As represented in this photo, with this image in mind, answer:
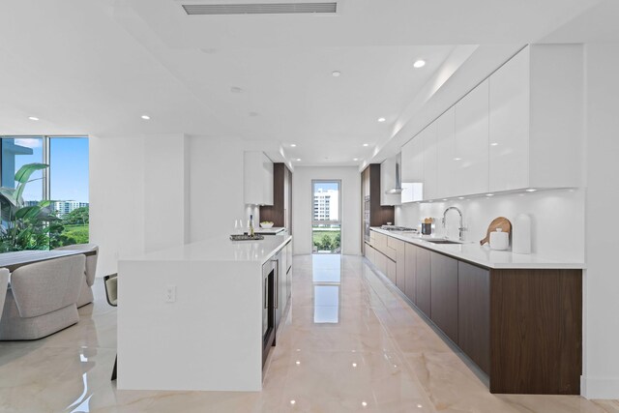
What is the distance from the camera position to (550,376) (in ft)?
6.72

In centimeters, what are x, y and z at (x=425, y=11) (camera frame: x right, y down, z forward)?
(64, -108, 172)

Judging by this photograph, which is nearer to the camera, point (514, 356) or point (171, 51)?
point (514, 356)

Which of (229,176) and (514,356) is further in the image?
(229,176)

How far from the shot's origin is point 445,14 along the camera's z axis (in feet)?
5.74

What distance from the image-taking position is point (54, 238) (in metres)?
6.07

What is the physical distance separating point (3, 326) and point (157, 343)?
206 cm

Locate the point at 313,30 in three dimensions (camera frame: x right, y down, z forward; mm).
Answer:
(27, -1075, 1899)

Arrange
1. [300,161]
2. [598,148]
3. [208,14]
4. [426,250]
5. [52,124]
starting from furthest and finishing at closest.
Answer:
[300,161]
[52,124]
[426,250]
[598,148]
[208,14]

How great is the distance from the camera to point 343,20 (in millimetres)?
1802

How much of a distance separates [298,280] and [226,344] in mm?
3484

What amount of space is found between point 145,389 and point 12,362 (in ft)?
4.61

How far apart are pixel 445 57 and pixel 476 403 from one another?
2.66 meters

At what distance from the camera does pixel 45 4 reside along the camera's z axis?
84.5 inches

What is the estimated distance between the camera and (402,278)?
14.1 ft

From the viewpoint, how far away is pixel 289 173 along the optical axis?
8672 millimetres

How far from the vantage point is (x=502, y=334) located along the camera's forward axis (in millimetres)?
2064

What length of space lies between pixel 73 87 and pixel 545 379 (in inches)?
207

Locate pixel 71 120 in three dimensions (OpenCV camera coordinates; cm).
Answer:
(-380, -137, 496)

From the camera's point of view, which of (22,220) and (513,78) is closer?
(513,78)

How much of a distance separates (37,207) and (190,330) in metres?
5.42

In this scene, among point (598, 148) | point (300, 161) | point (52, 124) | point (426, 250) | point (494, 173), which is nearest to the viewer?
point (598, 148)

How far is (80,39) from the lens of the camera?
257 cm
